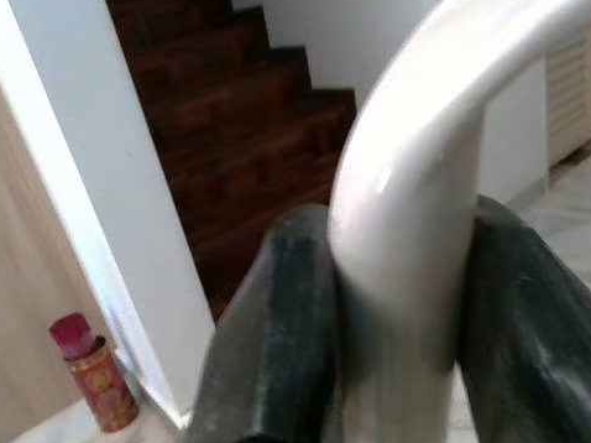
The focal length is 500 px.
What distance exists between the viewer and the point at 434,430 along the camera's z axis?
9.1 cm

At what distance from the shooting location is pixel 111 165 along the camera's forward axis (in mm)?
917

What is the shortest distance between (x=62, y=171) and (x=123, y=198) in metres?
0.138

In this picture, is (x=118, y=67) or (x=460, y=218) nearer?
(x=460, y=218)

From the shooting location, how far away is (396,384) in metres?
0.079

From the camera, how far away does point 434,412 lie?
3.43 inches

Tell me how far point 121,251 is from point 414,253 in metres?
0.953

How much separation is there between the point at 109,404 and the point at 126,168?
2.094 ft

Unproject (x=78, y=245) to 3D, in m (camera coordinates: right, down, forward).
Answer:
(-0.510, 0.056, 1.209)

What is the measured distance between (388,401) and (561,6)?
71 mm

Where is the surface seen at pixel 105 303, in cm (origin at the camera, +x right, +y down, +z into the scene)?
(-46.0, 19.9, 124.2)

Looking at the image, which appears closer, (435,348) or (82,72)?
(435,348)

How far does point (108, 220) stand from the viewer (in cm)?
93.0

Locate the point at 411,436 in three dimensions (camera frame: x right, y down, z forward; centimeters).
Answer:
(2.1, 3.8, 8.8)

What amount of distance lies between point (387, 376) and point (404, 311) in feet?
0.049

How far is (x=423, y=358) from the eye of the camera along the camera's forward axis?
0.076 meters

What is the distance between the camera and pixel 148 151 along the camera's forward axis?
0.946 meters

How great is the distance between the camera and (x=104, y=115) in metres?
0.898

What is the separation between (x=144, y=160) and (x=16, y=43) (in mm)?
273

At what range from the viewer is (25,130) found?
1.135 m
